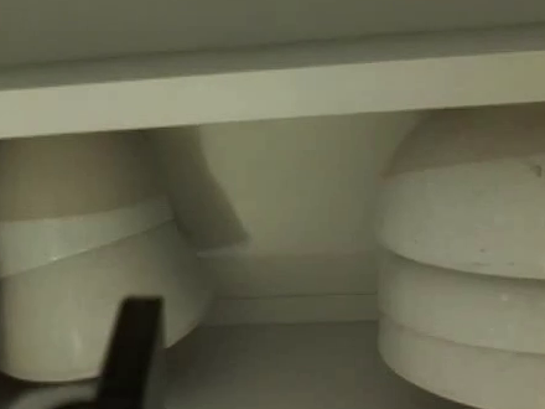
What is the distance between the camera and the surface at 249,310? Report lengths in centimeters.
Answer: about 64.7 centimeters
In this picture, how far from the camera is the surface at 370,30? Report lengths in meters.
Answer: about 0.613 meters
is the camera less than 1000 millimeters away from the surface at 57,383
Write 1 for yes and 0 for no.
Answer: 1
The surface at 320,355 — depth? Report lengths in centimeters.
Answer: about 58.5 centimeters
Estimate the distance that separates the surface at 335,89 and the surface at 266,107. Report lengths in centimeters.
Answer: about 2.8 centimeters
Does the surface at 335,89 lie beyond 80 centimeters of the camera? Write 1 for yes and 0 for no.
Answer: 0
